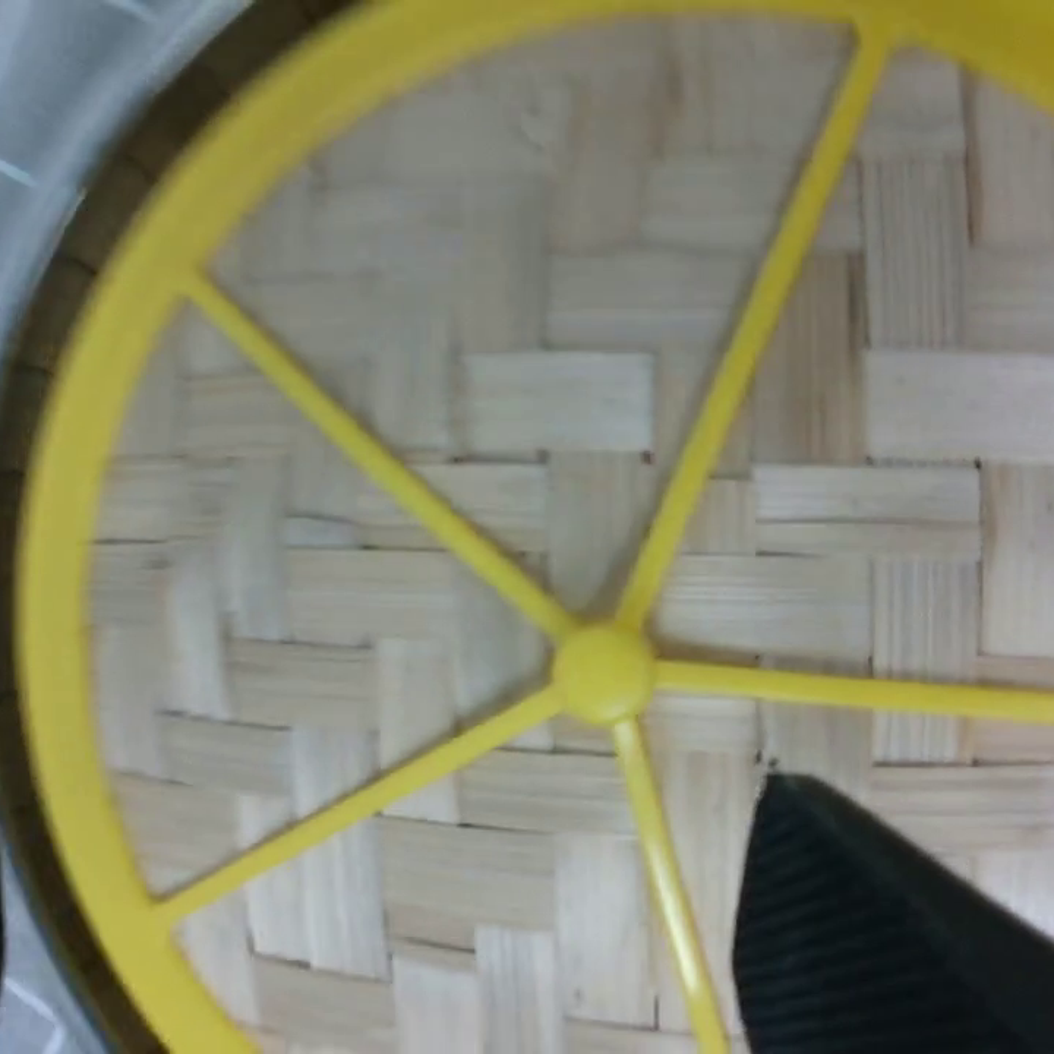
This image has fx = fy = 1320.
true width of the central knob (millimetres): 15
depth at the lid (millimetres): 187
